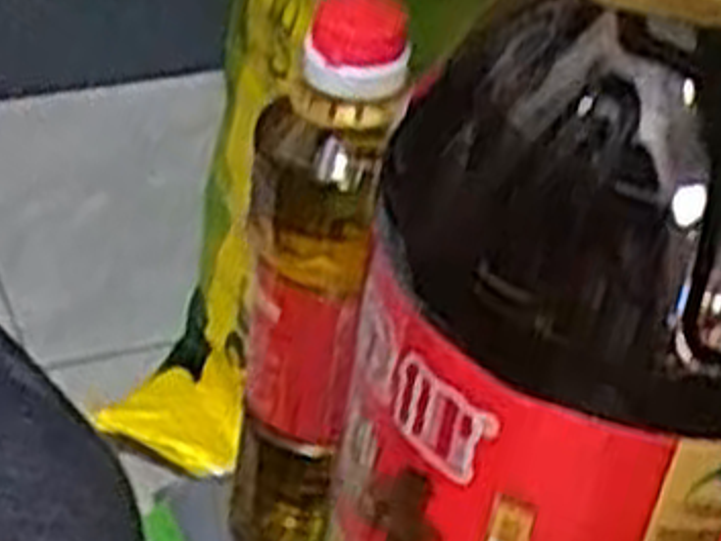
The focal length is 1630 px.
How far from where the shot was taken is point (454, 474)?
0.441 meters

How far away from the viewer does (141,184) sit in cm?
101.9

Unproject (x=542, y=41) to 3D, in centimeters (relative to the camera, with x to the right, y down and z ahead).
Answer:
(4.7, -5.9, 43.0)

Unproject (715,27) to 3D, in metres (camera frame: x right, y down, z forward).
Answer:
(0.080, -0.055, 0.377)

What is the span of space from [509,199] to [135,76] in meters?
0.589

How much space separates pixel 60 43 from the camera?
1.042 m

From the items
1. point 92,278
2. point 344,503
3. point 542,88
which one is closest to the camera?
point 542,88

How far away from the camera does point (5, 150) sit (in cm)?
103.5

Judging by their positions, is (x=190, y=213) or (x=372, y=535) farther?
(x=190, y=213)

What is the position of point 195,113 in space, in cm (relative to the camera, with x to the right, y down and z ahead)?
(-10.3, -9.8, 102.3)

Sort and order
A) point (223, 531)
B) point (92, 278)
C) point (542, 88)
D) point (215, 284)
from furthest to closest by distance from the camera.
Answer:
1. point (92, 278)
2. point (215, 284)
3. point (223, 531)
4. point (542, 88)

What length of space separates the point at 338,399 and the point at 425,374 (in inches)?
5.19

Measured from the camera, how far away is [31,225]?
102.5cm

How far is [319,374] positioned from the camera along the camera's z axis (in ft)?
1.845

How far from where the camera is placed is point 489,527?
1.452ft

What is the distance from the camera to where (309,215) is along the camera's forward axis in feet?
1.736

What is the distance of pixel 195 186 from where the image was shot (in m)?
1.016

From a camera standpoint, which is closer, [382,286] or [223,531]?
[382,286]

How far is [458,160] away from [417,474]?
0.341ft

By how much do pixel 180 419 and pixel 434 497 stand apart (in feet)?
1.528

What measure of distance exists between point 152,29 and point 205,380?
25.5 centimetres

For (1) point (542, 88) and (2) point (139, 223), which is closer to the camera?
(1) point (542, 88)
